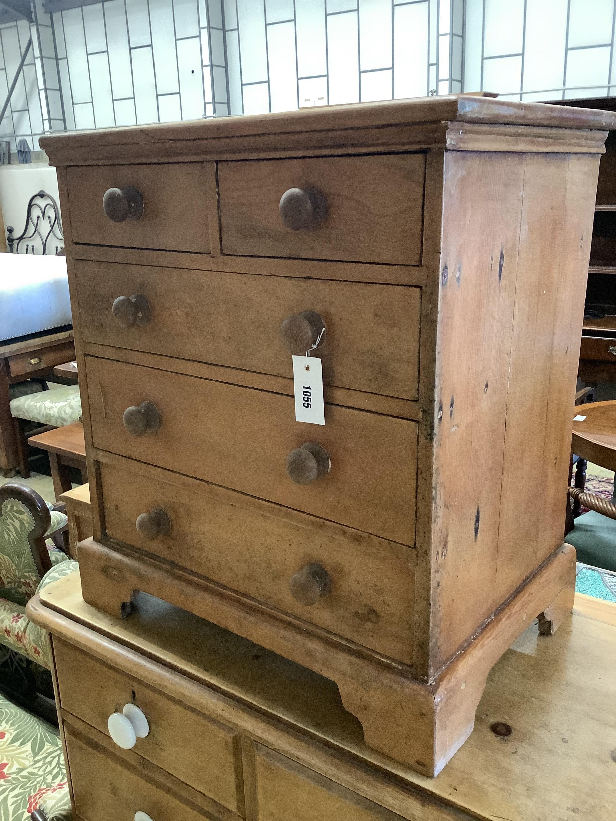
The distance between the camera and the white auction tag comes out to 5.2 ft.
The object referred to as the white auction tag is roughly 0.3 ft long.
